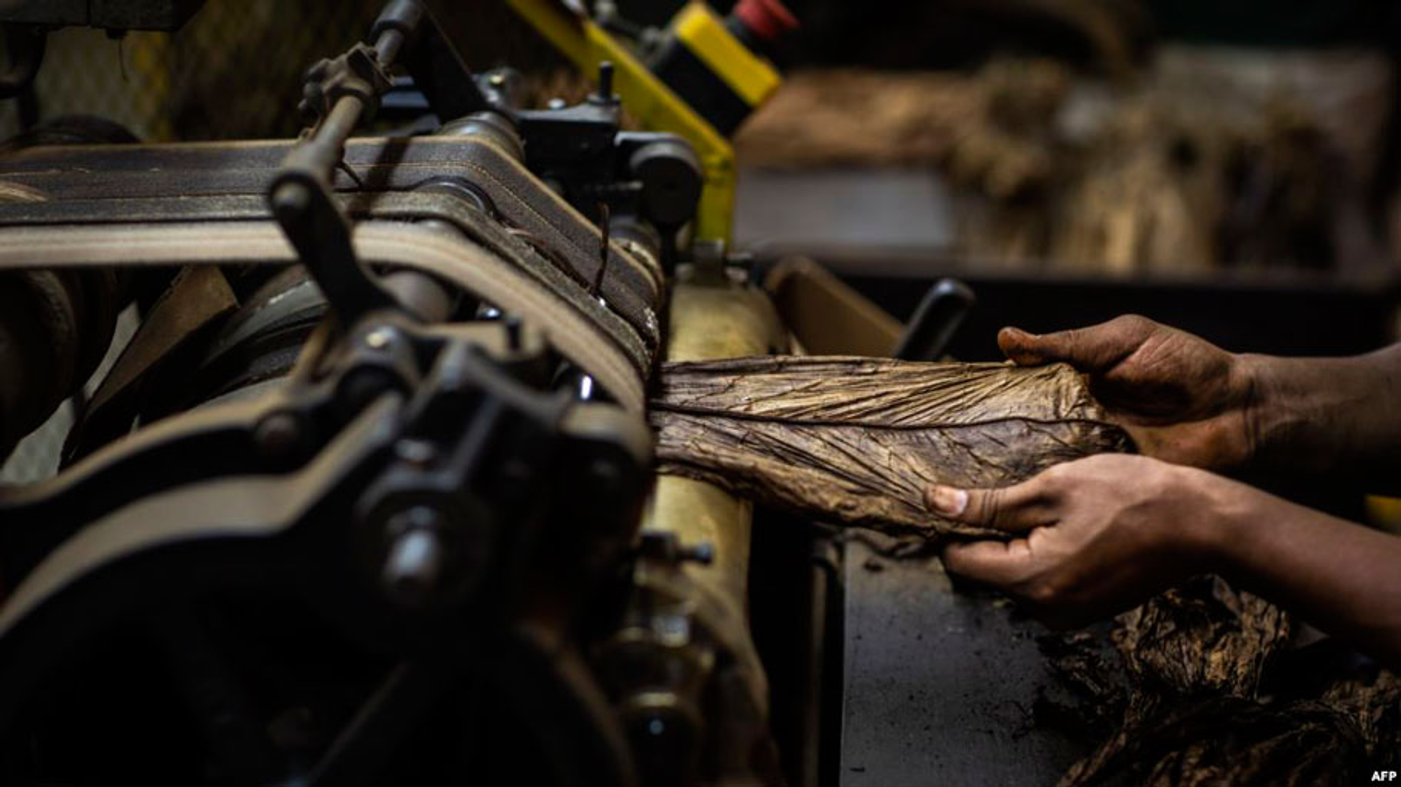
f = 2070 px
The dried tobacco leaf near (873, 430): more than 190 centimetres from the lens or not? no
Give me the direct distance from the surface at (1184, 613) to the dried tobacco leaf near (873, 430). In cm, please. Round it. Best guess: 23 centimetres.
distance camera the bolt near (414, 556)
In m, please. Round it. 0.85 metres from the camera.
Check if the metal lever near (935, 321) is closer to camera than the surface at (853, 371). no
